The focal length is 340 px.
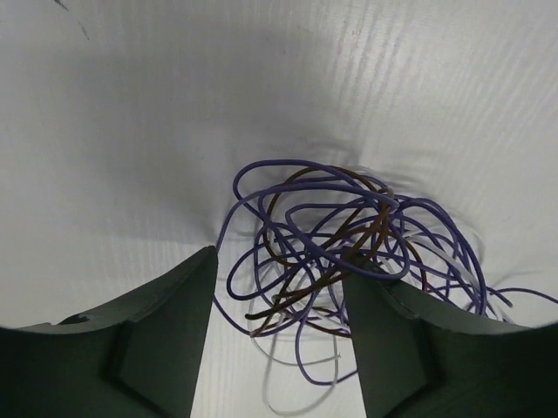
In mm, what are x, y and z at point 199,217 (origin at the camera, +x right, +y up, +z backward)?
(-35, -1, -147)

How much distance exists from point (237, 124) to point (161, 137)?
29mm

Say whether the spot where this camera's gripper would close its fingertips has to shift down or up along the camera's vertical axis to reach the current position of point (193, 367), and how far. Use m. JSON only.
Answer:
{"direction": "down", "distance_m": 0.033}

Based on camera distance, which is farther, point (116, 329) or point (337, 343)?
point (337, 343)

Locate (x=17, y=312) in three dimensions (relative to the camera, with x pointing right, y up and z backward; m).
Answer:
(-0.133, -0.049, -0.170)

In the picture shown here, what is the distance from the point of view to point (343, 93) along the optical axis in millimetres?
124

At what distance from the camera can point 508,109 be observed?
0.132 m

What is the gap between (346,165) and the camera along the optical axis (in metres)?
0.140

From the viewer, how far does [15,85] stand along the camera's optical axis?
11.3cm

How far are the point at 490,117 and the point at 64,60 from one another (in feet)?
0.509

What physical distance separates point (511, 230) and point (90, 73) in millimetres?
193

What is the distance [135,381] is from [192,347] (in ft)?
0.137

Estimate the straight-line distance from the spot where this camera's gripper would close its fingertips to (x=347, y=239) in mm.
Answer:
32

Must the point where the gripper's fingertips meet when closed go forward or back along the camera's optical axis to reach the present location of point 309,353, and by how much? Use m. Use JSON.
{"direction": "forward", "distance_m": 0.060}

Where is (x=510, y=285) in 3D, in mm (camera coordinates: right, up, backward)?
(129, -40, -190)

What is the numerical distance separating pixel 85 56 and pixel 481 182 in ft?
0.531

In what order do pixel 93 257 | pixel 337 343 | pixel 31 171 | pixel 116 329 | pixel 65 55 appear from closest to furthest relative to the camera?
pixel 116 329 < pixel 65 55 < pixel 31 171 < pixel 93 257 < pixel 337 343

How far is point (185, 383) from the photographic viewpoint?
0.332 ft

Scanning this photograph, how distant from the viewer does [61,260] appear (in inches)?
6.08

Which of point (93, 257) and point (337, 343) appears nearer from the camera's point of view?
point (93, 257)

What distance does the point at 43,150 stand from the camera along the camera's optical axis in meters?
0.126

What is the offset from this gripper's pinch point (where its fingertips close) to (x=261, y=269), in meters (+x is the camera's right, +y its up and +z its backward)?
(-0.008, -0.010, -0.017)

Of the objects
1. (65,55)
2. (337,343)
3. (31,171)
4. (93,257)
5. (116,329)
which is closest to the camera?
(116,329)

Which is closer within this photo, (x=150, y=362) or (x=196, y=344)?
(x=150, y=362)

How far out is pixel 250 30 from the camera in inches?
4.32

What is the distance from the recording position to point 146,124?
12.4 centimetres

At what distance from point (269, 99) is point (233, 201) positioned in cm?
4.5
